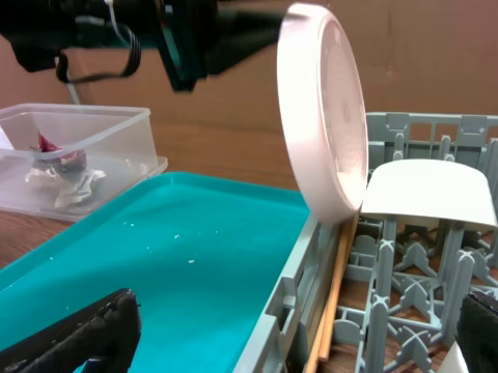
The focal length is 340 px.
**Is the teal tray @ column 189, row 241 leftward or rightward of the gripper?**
left

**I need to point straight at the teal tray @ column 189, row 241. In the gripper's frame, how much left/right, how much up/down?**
left 5.1 in, down 6.1 in

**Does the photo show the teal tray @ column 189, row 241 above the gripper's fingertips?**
yes

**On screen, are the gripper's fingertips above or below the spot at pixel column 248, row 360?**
above

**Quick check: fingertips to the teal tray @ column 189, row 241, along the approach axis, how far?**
roughly 10.3 in

